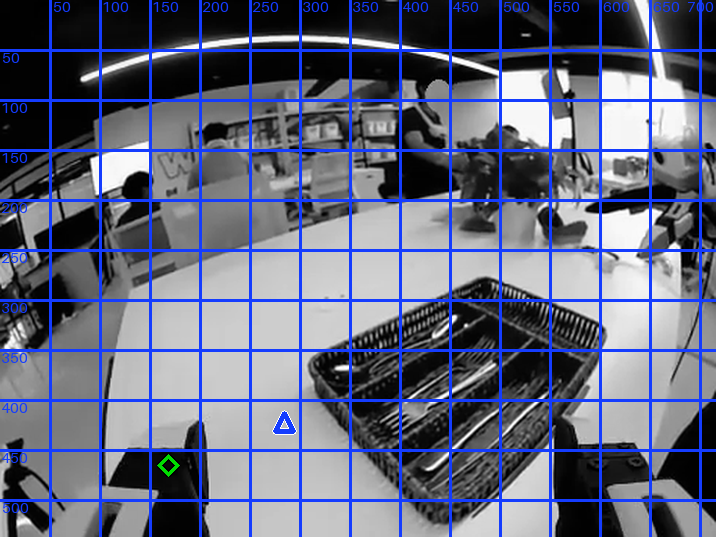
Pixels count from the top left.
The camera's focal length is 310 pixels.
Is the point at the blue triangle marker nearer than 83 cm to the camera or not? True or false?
True
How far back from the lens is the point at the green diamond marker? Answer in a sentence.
The distance from the camera to the point at the green diamond marker is 7 cm.
